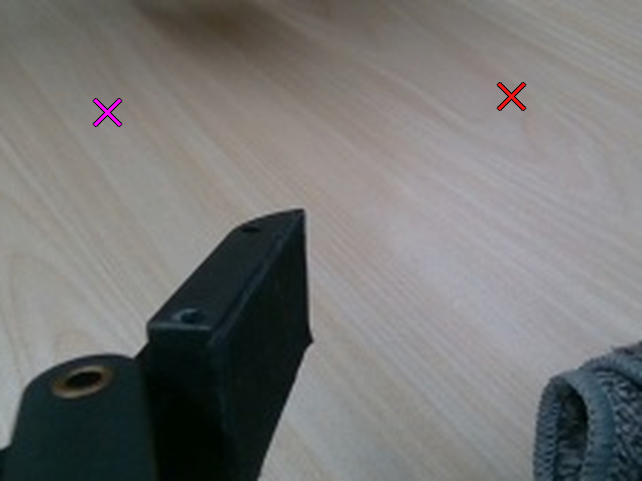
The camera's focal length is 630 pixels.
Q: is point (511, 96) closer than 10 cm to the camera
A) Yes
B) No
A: B
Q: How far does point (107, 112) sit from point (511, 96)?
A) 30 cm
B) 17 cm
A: B
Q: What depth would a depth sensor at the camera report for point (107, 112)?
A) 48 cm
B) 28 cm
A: B
